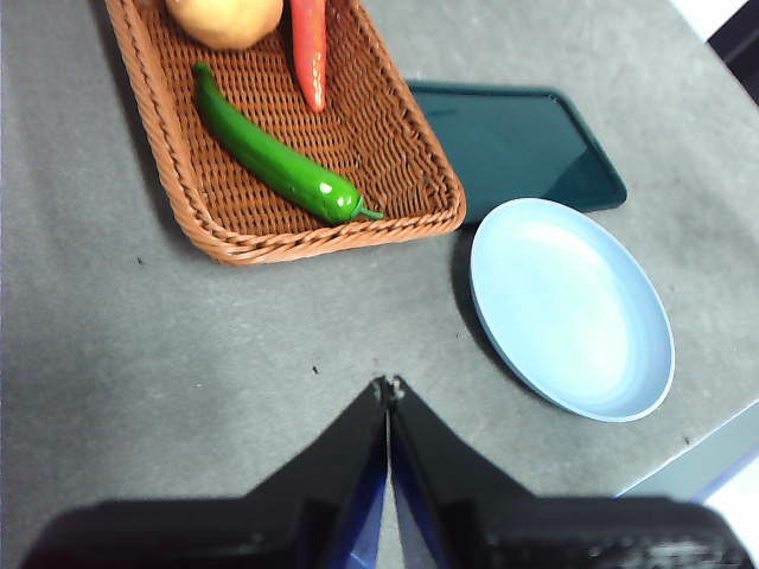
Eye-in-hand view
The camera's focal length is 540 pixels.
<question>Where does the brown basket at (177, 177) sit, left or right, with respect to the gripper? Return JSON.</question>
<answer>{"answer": "left"}</answer>
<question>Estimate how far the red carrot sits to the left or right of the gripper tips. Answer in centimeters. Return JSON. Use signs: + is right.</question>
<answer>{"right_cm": -6.0}</answer>
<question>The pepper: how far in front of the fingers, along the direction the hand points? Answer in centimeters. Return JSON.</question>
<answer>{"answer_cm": 24.3}</answer>
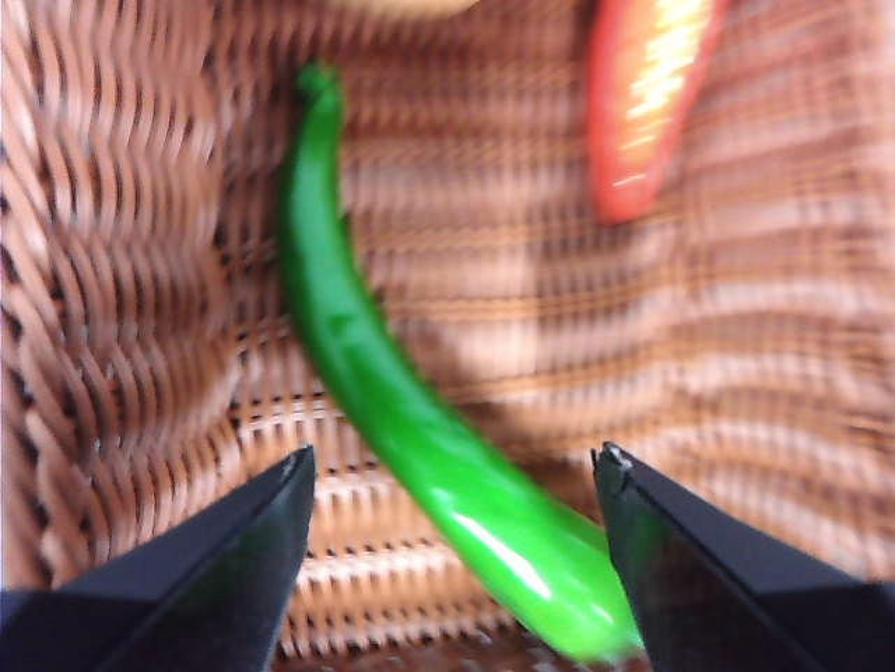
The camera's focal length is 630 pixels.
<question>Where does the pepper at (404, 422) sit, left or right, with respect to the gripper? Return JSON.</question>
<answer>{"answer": "left"}</answer>
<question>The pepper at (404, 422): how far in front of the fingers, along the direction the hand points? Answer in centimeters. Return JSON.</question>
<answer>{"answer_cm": 1.9}</answer>
